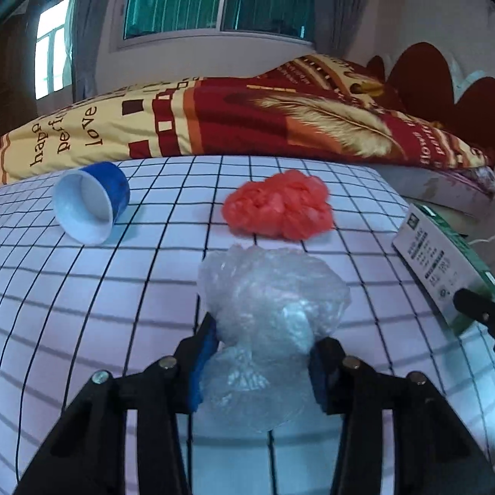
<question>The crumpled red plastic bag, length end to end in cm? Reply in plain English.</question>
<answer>The real-world length of the crumpled red plastic bag comes to approximately 10.0 centimeters.</answer>
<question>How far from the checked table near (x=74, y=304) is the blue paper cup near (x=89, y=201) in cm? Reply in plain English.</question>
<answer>Measured point to point, the blue paper cup and the checked table are 11.5 centimeters apart.</answer>
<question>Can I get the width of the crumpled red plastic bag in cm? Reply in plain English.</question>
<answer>To grasp the crumpled red plastic bag, the gripper must open about 6.3 centimeters.</answer>
